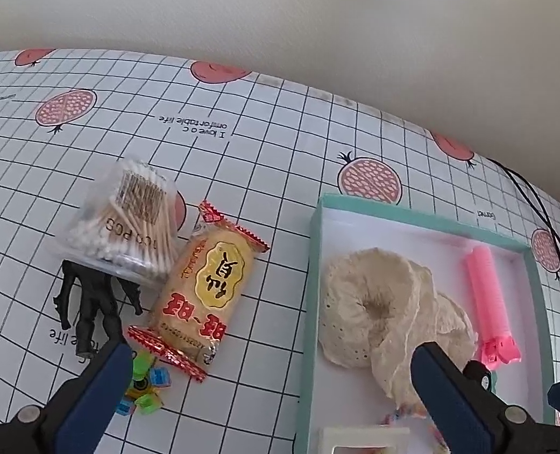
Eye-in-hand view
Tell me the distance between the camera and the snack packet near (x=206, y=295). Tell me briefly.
The depth is 18.4 centimeters.
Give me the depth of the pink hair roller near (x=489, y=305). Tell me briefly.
22.4 centimeters from the camera.
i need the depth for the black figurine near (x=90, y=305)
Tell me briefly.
Roughly 17.5 centimeters.
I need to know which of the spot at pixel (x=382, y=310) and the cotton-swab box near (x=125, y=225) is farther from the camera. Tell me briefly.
Farther: the spot at pixel (x=382, y=310)
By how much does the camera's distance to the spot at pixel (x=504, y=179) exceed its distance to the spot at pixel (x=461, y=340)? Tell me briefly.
The spot at pixel (x=504, y=179) is farther by 16.1 centimeters.
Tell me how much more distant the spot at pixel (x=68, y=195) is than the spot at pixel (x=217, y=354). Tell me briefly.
Just about 3.7 centimeters.
